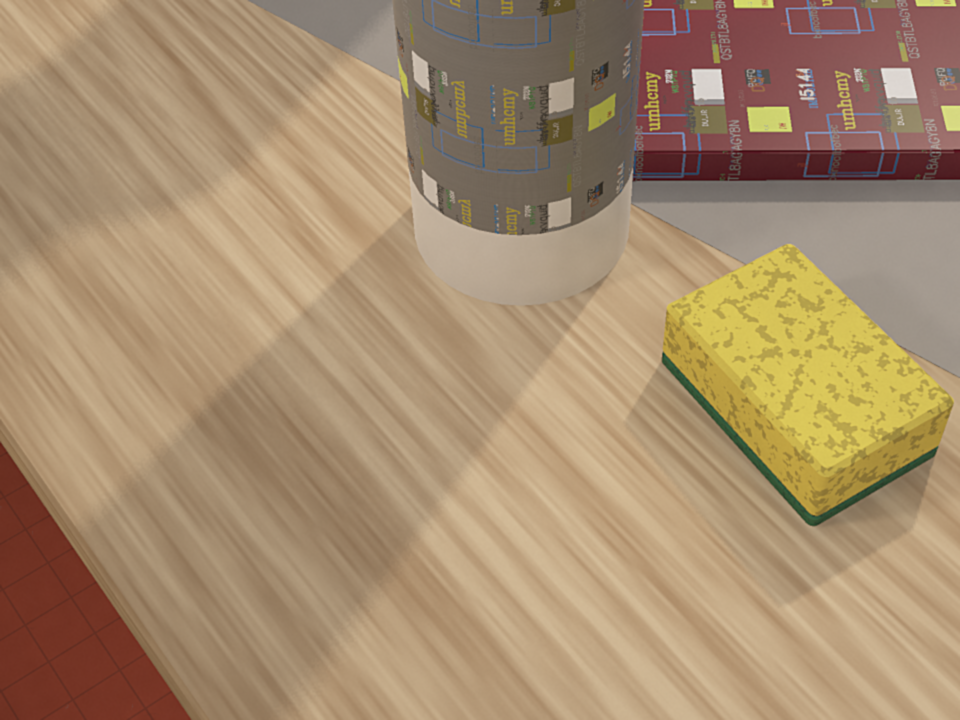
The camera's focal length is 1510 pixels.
<question>From where this photo was taken, how far away is the sponge at [804, 383], in centimetres? Answer in a sentence.</question>
<answer>The depth of the sponge at [804, 383] is 52.2cm.</answer>
<question>For this image, is the camera closer to the spot at [708, 42] or not, when compared with the spot at [831, 482]?</question>
<answer>No.</answer>
<question>Is the spot at [888, 410] less than 110cm out from the lens?</question>
<answer>Yes.</answer>
<question>What distance is the spot at [426, 579] from the camera at, in centimetres? Answer in a sentence.</question>
<answer>The spot at [426, 579] is at a depth of 51.7cm.</answer>
